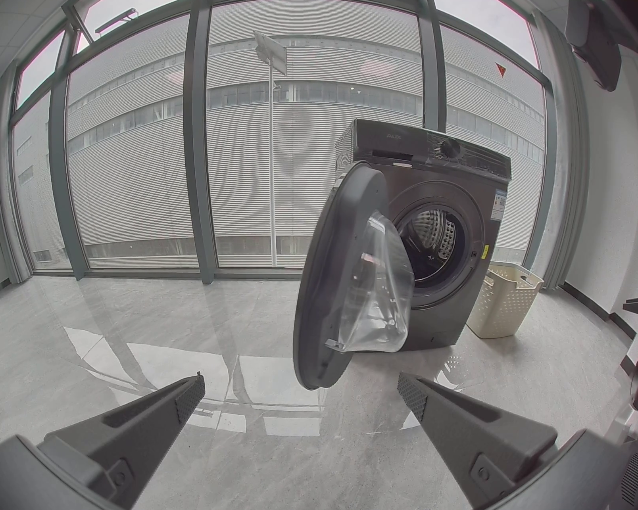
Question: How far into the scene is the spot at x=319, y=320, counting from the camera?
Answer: 23 cm

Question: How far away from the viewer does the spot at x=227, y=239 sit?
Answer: 135 cm

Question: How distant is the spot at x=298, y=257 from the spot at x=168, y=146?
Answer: 117 cm

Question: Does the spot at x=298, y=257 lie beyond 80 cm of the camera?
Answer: Yep

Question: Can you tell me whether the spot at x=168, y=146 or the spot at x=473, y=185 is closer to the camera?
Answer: The spot at x=473, y=185

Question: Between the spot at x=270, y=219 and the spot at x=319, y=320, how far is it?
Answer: 119 cm

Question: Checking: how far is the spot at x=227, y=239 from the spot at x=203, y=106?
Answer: 89 cm

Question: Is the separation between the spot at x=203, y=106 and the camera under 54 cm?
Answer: Nope

